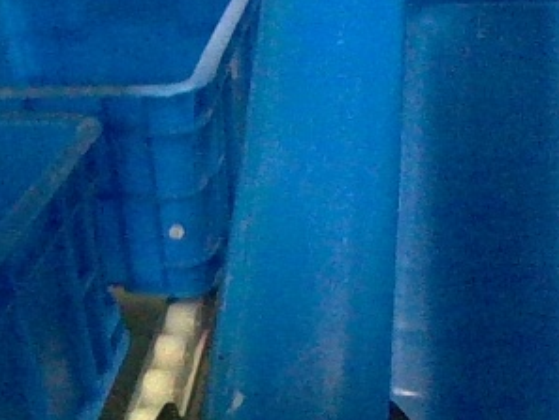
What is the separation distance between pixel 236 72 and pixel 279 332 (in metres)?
0.56

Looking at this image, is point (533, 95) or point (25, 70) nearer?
point (533, 95)

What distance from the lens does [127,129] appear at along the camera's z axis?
1.641 feet

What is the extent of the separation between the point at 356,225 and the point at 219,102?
0.48m

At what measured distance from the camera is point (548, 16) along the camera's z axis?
294 millimetres

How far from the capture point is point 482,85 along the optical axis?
0.930 feet

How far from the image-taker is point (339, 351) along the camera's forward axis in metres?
0.08

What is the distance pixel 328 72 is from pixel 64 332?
1.178 ft

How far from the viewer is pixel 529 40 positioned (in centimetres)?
29.0

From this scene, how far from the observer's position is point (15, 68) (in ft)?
3.04

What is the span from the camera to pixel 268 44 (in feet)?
0.31

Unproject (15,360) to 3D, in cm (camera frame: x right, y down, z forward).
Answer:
(-12.8, 7.3, 35.8)

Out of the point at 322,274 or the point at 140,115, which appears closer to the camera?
the point at 322,274

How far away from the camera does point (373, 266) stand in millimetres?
80

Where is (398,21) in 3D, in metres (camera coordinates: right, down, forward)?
(0.014, -0.023, 0.096)

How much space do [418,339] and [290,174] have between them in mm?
170

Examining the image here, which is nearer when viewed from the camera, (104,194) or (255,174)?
(255,174)
